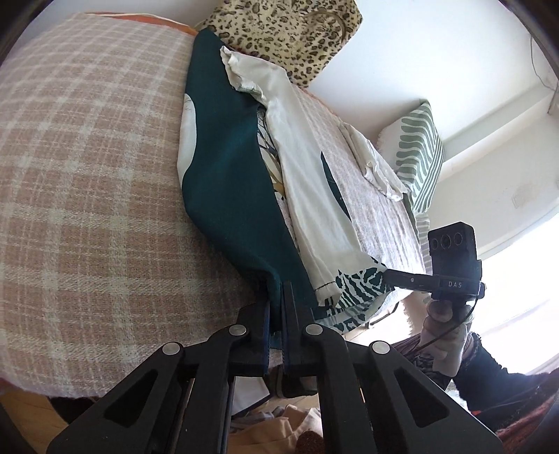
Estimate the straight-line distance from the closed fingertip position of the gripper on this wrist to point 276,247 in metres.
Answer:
0.05

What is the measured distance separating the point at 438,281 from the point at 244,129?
290 mm

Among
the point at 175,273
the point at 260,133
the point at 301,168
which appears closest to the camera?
the point at 175,273

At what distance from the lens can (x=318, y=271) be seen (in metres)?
0.19

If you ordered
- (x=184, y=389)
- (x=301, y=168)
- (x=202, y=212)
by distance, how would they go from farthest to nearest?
(x=301, y=168)
(x=202, y=212)
(x=184, y=389)

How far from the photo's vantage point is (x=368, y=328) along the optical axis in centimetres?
91.2

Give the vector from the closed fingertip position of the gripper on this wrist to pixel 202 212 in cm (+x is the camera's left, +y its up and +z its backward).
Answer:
(5.2, 4.8, -1.6)

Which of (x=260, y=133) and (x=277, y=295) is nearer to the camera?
(x=277, y=295)

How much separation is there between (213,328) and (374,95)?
0.96 meters

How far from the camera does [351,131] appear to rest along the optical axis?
53.1 cm

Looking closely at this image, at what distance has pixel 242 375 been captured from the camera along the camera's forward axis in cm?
6.4

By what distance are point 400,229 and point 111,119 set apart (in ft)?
2.21

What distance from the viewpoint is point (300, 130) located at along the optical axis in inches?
13.32

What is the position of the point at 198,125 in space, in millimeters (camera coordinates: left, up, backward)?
(76, 105, -183)

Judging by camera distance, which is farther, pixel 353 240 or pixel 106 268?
pixel 353 240

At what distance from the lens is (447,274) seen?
234 mm

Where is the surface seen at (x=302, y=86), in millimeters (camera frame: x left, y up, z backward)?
(-79, 426, -522)

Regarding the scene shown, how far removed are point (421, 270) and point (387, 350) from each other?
0.73 m

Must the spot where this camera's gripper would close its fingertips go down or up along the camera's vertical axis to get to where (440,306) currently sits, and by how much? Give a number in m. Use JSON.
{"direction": "down", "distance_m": 0.069}

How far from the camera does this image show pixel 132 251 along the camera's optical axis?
11.1 centimetres

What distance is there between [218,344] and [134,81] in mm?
261

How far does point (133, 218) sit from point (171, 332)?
0.251 feet

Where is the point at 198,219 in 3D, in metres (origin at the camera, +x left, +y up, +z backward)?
(0.054, 0.008, -0.143)

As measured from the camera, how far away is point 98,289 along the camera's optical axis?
0.289ft

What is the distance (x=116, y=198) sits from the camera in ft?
0.38

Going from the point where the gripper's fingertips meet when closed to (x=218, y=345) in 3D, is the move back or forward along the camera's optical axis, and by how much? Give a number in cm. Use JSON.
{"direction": "back", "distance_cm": 6.1}
